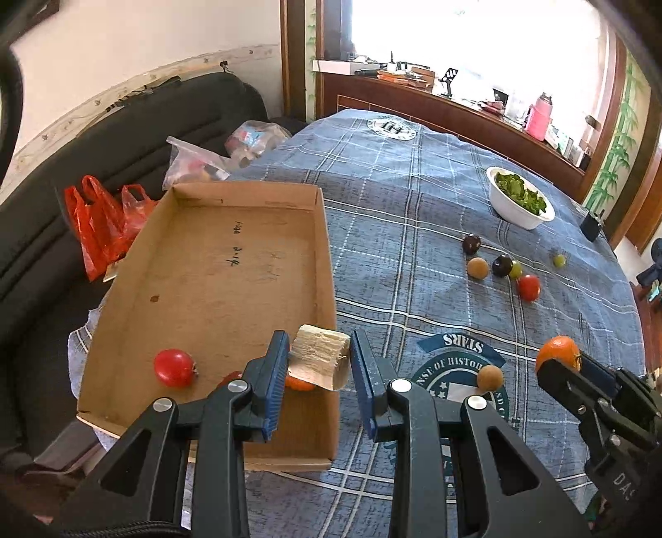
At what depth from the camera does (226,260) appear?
26.5 cm

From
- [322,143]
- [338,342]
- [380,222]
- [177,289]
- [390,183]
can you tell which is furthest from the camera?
[322,143]

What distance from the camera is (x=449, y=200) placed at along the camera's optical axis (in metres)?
0.374

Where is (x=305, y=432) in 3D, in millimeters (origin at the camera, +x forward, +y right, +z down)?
(167, -10, 123)

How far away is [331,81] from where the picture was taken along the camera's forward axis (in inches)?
36.91

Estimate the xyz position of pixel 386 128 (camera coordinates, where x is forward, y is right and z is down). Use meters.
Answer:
(0.543, 0.165, -0.350)

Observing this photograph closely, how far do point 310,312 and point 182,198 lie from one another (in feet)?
0.778

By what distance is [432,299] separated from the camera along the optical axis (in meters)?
0.250

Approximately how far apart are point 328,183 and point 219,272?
20.7 centimetres

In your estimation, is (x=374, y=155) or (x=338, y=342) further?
(x=374, y=155)

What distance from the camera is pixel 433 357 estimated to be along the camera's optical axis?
0.210m

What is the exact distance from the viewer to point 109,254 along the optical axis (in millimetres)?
693

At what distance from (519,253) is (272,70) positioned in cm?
156.0

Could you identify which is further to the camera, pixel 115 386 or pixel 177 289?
pixel 177 289

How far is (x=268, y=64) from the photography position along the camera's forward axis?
3.689 feet

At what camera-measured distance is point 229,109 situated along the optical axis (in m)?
0.959

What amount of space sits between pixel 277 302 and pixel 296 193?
0.151 metres
